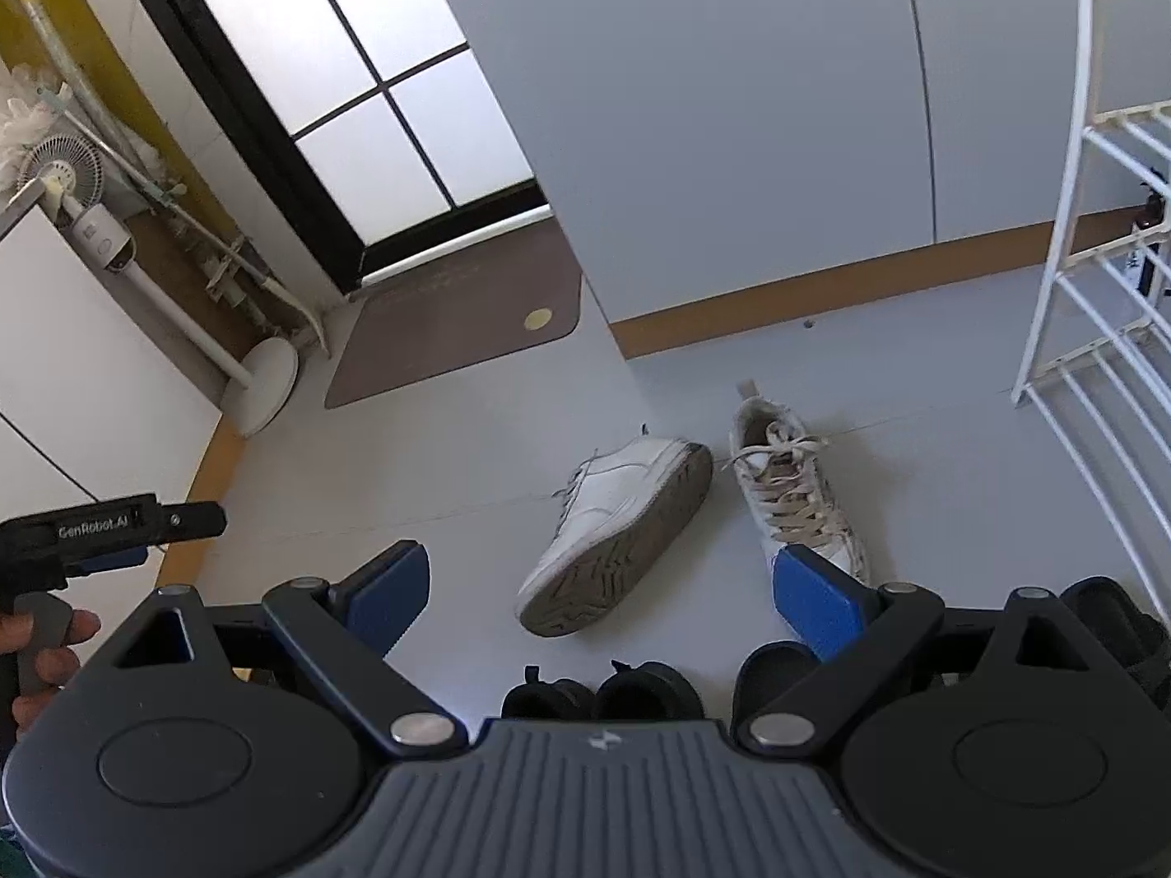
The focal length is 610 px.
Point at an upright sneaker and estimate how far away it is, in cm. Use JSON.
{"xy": [793, 483], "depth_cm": 60.9}
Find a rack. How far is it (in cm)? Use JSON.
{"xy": [1108, 260], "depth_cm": 47.6}
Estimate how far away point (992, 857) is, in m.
0.034
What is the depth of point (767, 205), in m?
0.715
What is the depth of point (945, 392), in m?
0.698
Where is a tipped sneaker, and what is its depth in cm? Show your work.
Position in the image: (613, 532)
Edge pixels: (523, 626), (682, 438)
Apparent size = √((682 − 523)² + (626 − 438)²) = 246 px
Actual size ≈ 27.9 cm
Depth = focal length × actual size ÷ apparent size = 610 × 27.9 ÷ 246 = 69.2 cm
